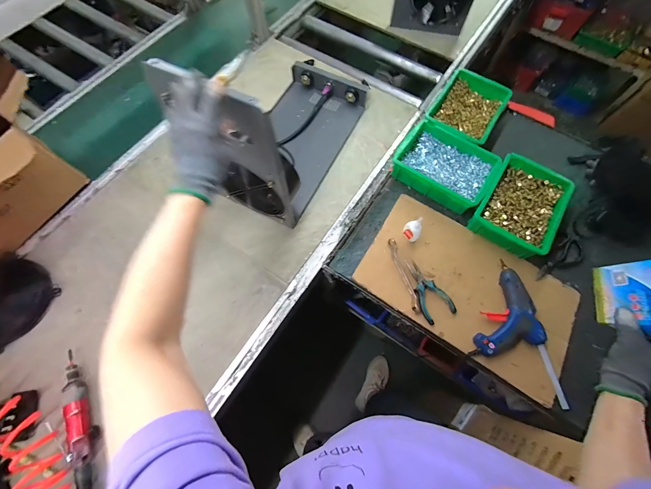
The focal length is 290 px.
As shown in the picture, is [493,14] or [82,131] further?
[493,14]

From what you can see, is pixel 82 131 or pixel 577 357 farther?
pixel 82 131

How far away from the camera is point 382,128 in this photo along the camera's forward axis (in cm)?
89.2

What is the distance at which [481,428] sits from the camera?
0.740m

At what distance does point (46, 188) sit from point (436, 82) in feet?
3.912

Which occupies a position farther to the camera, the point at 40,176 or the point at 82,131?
the point at 82,131

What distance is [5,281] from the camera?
640 mm

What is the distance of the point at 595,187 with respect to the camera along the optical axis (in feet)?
2.596

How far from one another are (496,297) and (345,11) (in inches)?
45.94

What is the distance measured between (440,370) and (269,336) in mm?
650

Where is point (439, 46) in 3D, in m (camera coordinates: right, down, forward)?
(0.412, -0.713, 1.037)

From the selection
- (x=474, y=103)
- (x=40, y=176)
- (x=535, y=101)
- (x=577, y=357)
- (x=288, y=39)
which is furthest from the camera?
(x=535, y=101)

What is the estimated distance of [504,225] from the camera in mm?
700

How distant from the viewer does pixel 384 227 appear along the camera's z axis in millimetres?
744

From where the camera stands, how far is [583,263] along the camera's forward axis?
2.297ft

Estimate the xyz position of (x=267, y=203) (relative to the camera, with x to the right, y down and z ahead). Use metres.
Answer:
(-0.136, -0.096, 0.676)

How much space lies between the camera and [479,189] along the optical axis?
0.751m

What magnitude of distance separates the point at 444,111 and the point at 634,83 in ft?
4.666

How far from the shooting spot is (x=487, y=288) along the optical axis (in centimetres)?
69.0

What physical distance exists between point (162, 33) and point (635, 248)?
63.48 inches

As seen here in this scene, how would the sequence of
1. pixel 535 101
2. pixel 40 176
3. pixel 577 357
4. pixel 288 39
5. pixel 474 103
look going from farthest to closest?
pixel 535 101 → pixel 288 39 → pixel 474 103 → pixel 40 176 → pixel 577 357

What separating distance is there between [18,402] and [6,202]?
445mm

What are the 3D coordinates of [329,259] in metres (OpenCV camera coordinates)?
(0.011, 0.037, 0.727)
